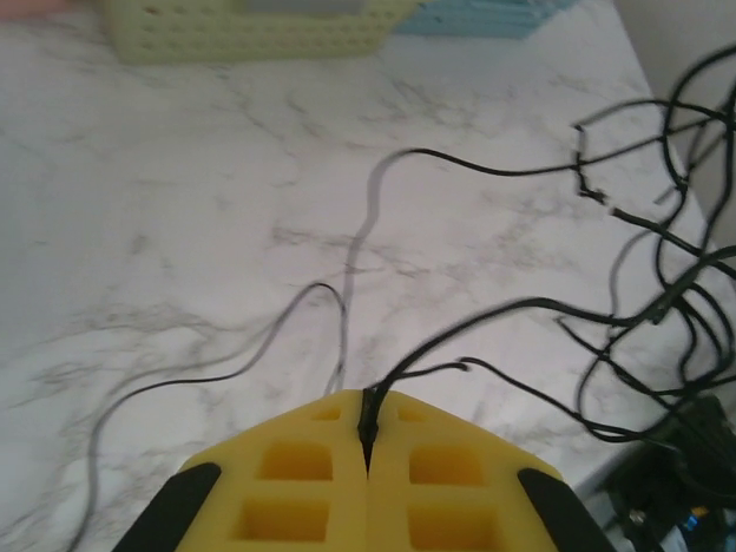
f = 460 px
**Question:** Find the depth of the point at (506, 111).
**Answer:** The depth is 44.8 cm.

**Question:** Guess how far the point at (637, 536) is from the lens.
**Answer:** 38.9 cm.

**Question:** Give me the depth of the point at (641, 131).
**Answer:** 56.1 cm or so.

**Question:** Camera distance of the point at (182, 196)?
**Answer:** About 28.3 cm.

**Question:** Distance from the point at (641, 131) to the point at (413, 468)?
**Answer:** approx 62.3 cm

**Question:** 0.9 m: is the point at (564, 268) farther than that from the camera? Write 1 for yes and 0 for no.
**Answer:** 0

